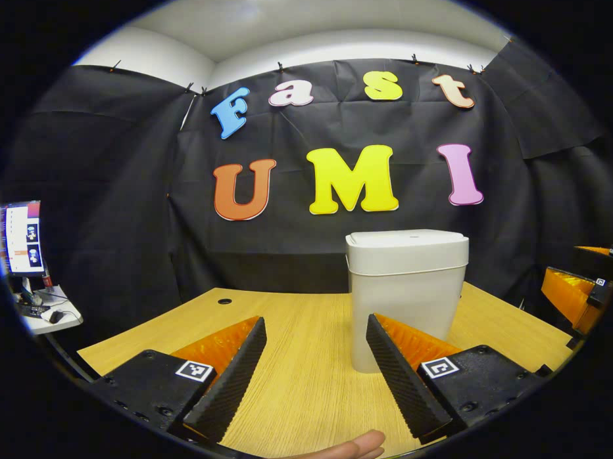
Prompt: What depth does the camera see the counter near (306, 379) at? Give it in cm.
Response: Approx. 27.9 cm

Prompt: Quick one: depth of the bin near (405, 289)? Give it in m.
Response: Approx. 0.250 m

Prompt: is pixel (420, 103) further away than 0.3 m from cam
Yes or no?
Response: Yes

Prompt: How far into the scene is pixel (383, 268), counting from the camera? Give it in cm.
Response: Approx. 25.4 cm

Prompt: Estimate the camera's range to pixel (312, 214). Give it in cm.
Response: Approx. 78.5 cm

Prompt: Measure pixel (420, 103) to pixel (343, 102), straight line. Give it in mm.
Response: Approx. 369 mm

